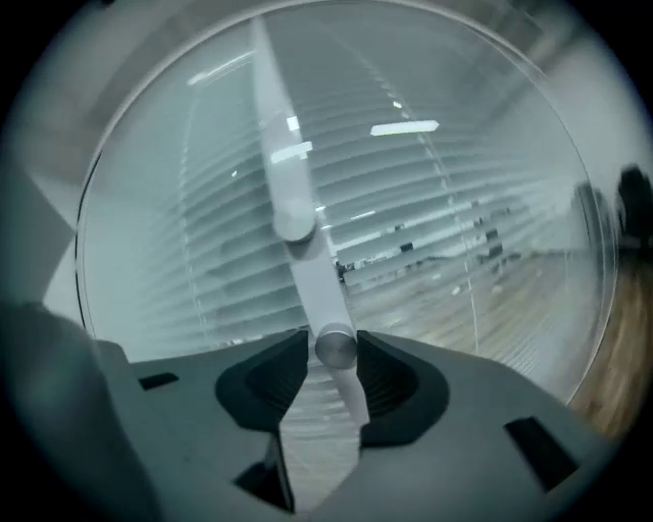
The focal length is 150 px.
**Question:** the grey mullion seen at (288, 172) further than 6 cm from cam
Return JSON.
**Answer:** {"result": true}

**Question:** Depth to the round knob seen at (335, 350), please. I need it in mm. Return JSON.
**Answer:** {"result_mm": 102}

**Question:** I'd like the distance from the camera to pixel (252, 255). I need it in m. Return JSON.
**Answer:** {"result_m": 0.165}

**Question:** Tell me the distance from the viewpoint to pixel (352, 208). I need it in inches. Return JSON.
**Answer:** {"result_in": 6.1}

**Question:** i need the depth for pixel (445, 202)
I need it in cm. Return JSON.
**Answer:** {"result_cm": 15.2}

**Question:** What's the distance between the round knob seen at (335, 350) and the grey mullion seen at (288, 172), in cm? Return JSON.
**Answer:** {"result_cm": 14.2}

